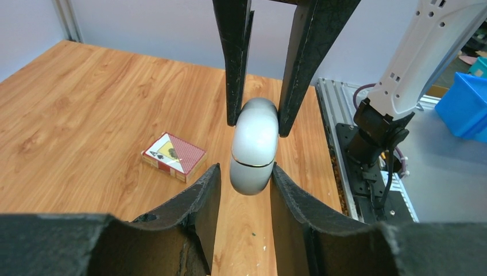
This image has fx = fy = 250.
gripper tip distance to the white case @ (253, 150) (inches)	1.5
